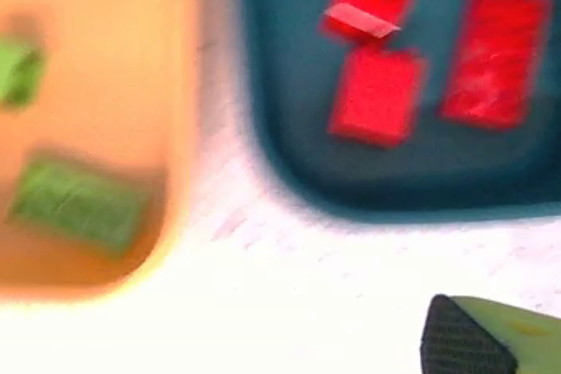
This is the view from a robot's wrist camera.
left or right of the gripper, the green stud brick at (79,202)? Left
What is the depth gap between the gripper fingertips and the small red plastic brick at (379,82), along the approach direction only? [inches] 7.6 in
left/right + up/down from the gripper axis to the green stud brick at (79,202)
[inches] Left by 2.4 in / down by 4.6 in
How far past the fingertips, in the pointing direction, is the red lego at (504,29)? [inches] 8.3 in
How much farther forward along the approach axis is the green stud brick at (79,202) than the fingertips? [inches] 7.7 in
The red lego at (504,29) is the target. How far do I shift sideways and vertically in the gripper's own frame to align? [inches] Right by 5.7 in / down by 1.2 in
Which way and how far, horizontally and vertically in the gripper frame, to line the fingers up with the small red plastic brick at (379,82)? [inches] Right by 3.3 in / down by 1.9 in
